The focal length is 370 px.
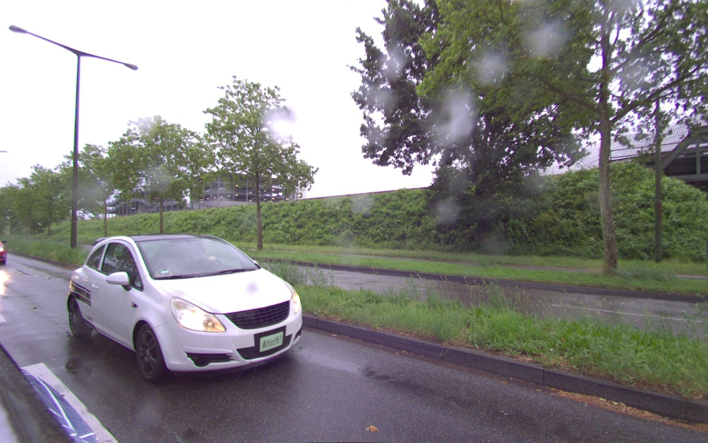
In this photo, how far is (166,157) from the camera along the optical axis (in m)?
32.1

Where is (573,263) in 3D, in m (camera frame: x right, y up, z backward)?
(10.20, -1.88, -16.70)

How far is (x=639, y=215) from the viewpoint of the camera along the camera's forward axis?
20796 mm

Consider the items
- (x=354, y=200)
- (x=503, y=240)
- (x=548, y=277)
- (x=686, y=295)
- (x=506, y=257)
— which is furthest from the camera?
(x=354, y=200)

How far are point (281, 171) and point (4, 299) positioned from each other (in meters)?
15.8

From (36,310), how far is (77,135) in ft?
47.5

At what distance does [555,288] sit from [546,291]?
0.27m

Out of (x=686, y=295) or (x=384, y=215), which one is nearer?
(x=686, y=295)

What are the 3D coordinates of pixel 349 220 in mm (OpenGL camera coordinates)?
(63, -16, -36978)

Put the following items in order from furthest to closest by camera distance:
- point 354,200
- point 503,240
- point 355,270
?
point 354,200 → point 503,240 → point 355,270

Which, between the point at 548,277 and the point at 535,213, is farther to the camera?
the point at 535,213

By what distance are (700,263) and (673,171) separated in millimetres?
12621

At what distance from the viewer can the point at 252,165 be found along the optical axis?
971 inches

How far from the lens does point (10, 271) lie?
548 inches

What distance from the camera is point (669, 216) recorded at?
2004 cm

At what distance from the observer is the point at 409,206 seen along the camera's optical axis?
3409 centimetres

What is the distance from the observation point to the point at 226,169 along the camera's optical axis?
2484 centimetres

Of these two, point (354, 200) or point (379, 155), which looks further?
point (354, 200)

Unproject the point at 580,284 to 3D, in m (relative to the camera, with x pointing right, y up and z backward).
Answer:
(6.44, -1.73, -10.23)

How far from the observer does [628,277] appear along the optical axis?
10.0m

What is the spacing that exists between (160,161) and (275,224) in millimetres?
14676

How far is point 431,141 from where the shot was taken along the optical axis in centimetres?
1992

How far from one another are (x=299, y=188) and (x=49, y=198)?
55.4m
